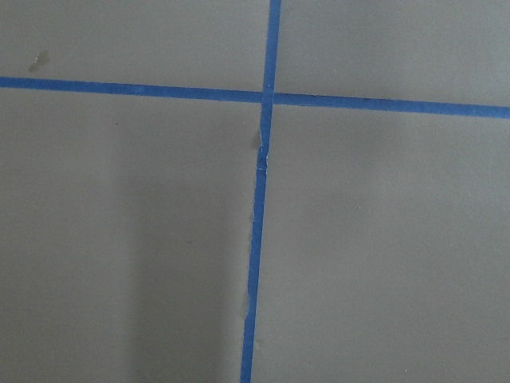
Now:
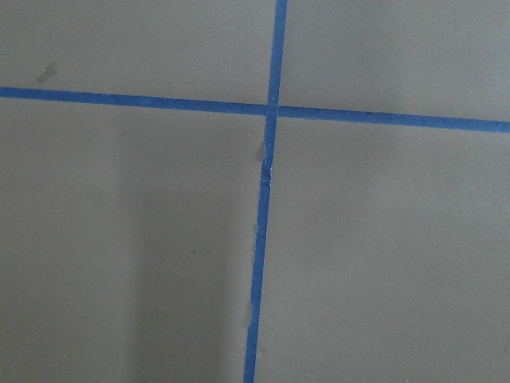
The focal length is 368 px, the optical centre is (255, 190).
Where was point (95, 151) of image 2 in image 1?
[88, 140]
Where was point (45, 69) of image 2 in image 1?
[37, 57]
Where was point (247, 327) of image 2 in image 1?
[244, 318]
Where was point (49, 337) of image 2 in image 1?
[45, 329]
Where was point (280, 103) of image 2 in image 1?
[275, 90]
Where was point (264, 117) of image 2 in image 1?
[259, 105]
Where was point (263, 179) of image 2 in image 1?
[259, 168]
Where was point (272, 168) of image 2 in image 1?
[269, 157]
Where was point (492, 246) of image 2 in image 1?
[492, 234]
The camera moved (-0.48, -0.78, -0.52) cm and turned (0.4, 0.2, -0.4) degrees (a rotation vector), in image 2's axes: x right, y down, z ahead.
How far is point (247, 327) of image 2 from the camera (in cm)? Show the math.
In image 1: (244, 318)
Lens distortion: small
Corrected for the turn = (244, 318) rotated by (-0.4, -0.2, 0.4) degrees = (242, 321)
Shift in y = 321 - 327 = -6 px, too small to triangulate
Estimated depth ~ 35.0 cm
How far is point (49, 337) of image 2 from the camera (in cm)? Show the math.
In image 1: (45, 329)
Lens distortion: small
Corrected for the turn = (45, 329) rotated by (-0.4, -0.2, 0.4) degrees = (42, 331)
Shift in x = 42 - 49 = -7 px, too small to triangulate
Estimated depth ~ 36.2 cm
